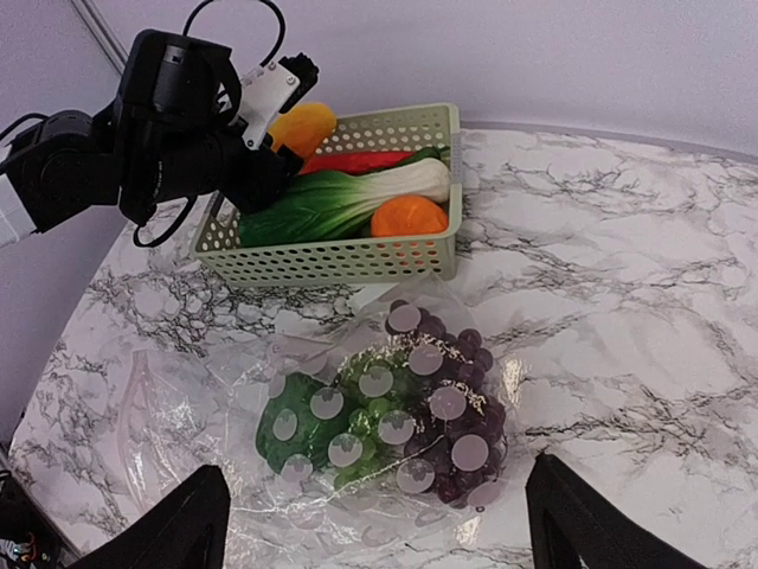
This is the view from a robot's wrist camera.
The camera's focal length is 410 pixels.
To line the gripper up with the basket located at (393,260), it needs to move 2.1 cm to the right.
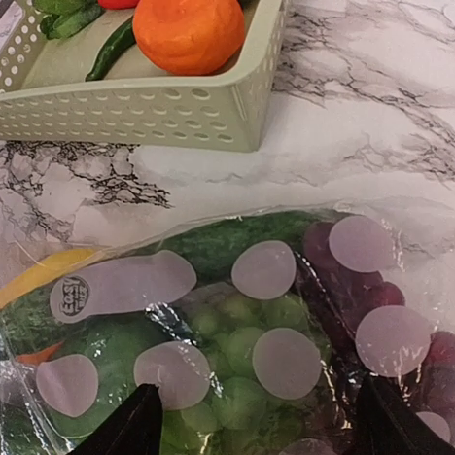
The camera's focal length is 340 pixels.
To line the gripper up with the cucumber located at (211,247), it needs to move 1.9 cm to the left.
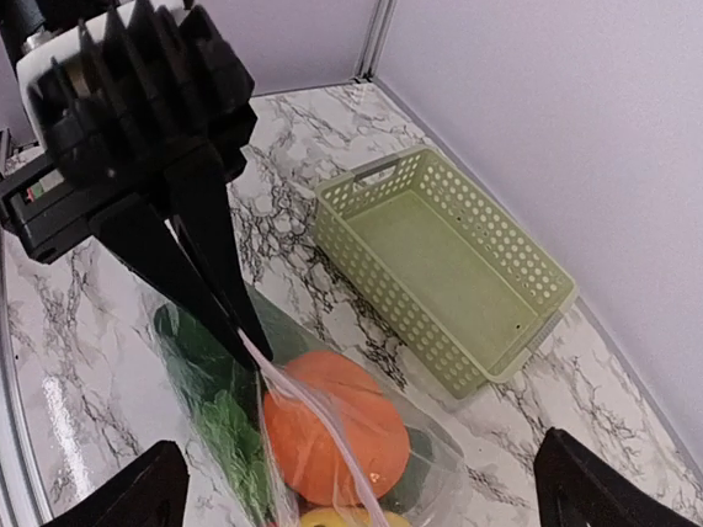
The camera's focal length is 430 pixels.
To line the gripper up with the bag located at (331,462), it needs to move 1.1 cm to the left.
